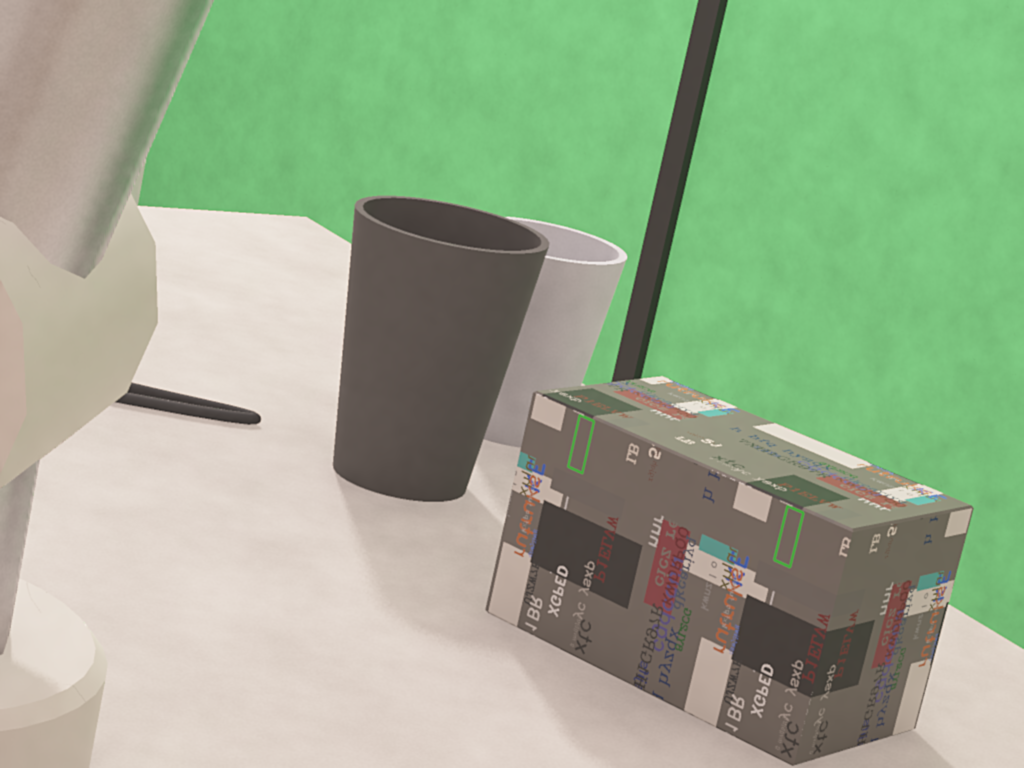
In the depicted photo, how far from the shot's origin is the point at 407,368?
1058mm

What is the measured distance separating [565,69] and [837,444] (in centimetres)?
68.5

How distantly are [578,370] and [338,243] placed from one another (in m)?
0.310

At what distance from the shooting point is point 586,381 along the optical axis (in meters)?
4.117

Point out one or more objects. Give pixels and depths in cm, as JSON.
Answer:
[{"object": "box", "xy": [727, 564], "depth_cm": 91.1}]

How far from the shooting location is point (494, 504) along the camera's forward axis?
109.4cm

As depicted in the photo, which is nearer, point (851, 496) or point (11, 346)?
point (11, 346)

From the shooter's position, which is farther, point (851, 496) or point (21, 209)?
point (851, 496)

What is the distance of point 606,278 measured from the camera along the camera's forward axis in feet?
3.798

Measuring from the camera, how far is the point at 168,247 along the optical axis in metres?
1.372

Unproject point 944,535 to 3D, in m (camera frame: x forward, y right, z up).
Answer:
(0.925, 0.138, -0.048)

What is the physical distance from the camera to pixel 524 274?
1059 millimetres

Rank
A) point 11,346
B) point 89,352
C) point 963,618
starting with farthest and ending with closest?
point 963,618, point 89,352, point 11,346

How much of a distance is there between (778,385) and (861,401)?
0.439 feet

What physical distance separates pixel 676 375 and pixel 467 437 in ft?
9.663

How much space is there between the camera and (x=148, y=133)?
28.38 inches

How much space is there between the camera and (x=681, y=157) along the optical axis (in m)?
3.967

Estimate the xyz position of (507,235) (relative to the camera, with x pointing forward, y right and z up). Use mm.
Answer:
(1102, -2, 57)
